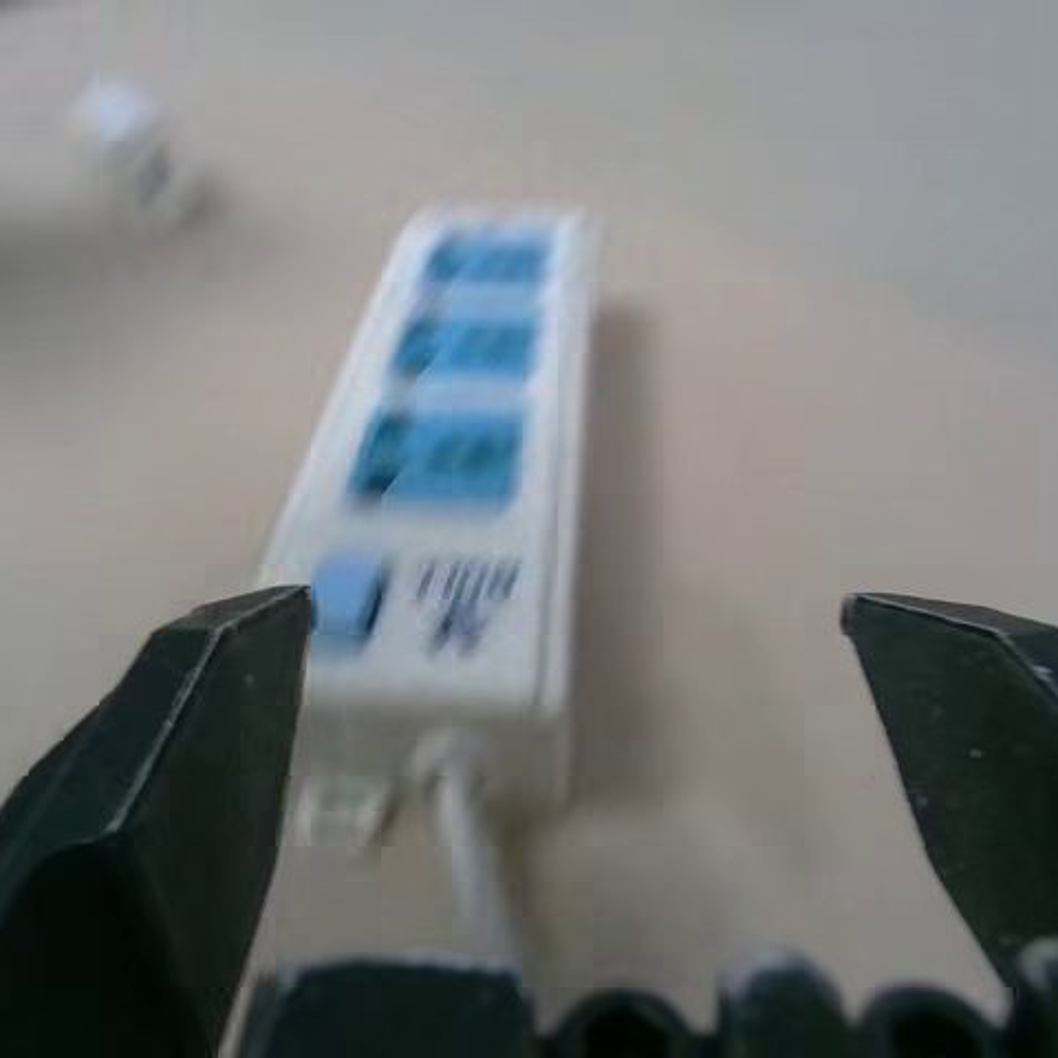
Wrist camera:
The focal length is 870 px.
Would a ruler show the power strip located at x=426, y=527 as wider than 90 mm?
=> No
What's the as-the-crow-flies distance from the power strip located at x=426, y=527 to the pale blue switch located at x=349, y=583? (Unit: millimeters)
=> Approximately 19 mm
